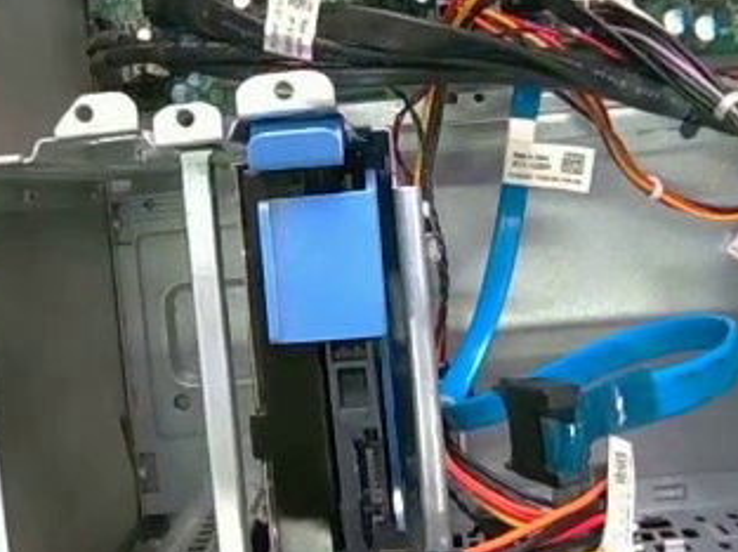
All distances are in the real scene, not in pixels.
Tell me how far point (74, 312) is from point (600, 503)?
0.160 meters

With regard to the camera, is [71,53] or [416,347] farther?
[71,53]

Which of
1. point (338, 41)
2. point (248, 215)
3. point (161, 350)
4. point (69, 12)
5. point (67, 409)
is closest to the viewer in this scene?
point (248, 215)

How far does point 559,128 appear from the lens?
284 mm

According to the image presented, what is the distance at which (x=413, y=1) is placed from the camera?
0.951ft

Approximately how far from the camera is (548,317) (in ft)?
1.062

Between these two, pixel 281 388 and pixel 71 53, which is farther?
pixel 71 53

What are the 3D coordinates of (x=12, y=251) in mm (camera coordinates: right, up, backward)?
(-88, 6, -228)

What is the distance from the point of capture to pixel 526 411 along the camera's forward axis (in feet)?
0.675

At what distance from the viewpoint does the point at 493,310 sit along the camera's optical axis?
0.264 m

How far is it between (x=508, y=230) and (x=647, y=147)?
72mm

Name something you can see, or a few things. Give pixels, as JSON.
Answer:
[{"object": "blue flat disk wire", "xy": [616, 376]}]

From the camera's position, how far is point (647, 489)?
12.90 inches

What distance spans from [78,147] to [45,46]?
101 mm

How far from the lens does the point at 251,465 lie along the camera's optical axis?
0.175 meters

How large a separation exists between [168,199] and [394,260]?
0.158 metres

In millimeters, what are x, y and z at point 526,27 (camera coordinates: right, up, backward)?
(43, 68, -254)

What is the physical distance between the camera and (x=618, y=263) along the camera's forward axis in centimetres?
32.1
